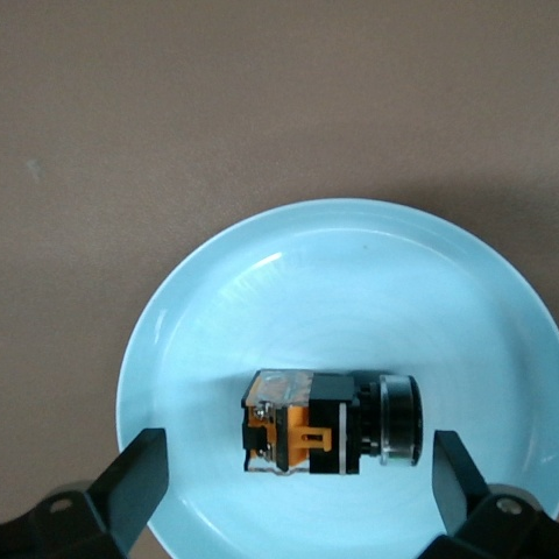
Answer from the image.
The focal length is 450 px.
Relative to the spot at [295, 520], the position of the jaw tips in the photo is higher.
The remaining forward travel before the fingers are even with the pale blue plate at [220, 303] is 2.9 cm.
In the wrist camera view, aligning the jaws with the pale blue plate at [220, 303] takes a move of 3.5 cm left and 5.2 cm up.
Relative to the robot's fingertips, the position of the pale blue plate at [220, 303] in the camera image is higher.
